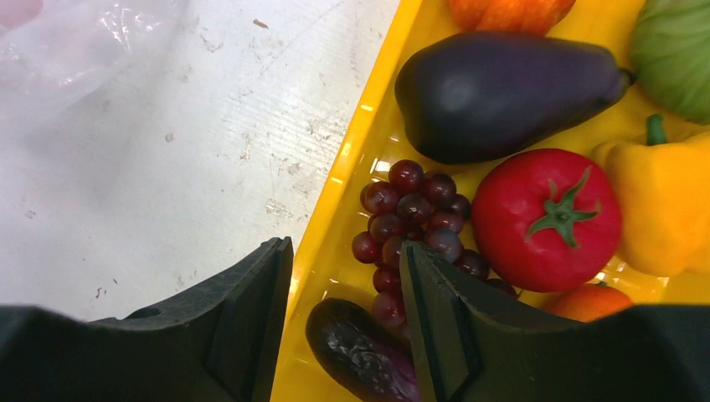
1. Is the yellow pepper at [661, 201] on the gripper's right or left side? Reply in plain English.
Should be right.
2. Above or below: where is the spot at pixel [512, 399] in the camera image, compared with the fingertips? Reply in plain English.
The spot at pixel [512, 399] appears below the fingertips in the camera image.
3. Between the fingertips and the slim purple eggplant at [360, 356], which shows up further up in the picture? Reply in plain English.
The fingertips are further up in the picture.
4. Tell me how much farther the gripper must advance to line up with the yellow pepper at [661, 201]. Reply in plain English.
That'd be 36 millimeters.
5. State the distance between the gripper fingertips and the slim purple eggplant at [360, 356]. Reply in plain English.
104 millimeters in a straight line.
